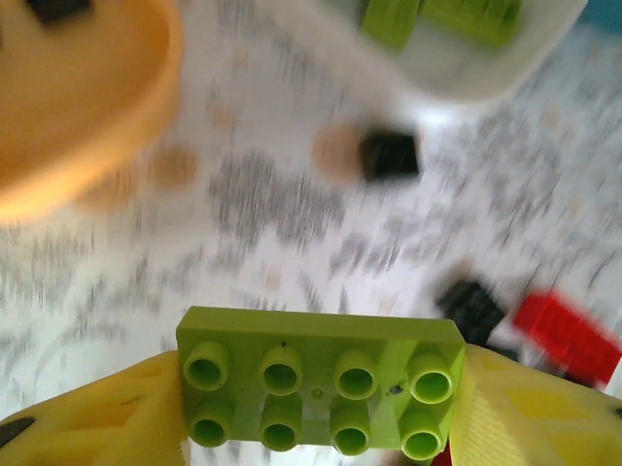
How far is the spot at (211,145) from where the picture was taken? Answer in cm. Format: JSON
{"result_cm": 23.3}
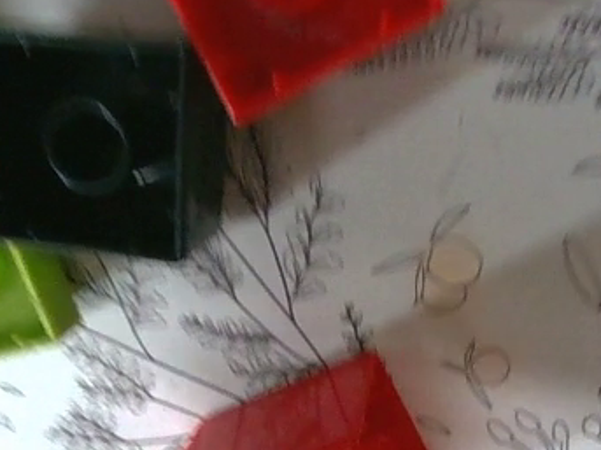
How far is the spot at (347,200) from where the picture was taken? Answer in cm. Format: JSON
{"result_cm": 11.7}
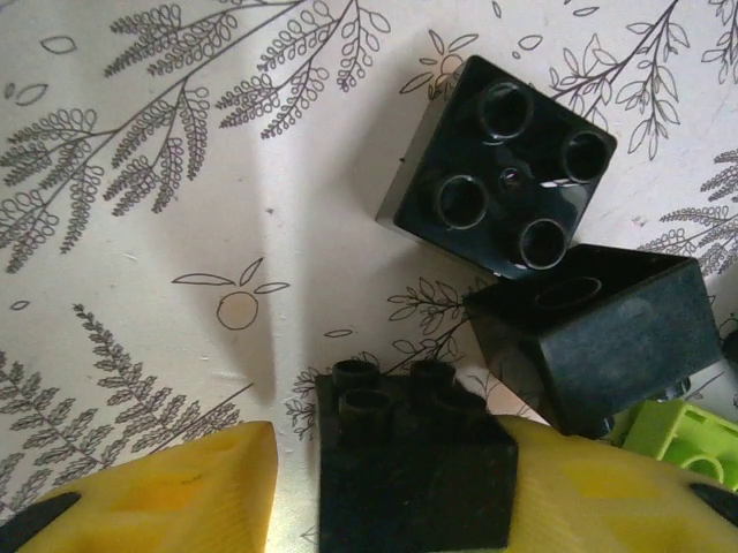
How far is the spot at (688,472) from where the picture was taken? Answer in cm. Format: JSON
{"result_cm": 6.6}
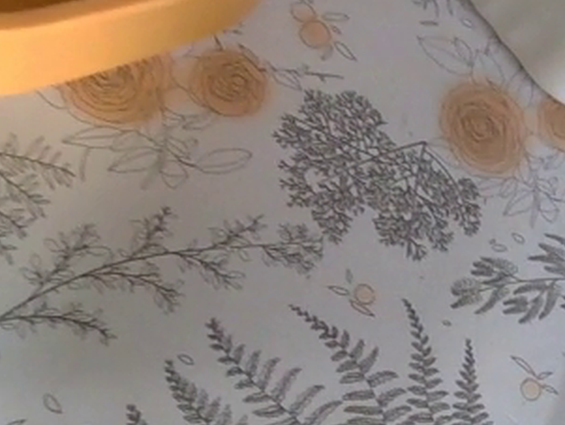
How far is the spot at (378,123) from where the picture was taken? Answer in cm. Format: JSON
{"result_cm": 28.3}
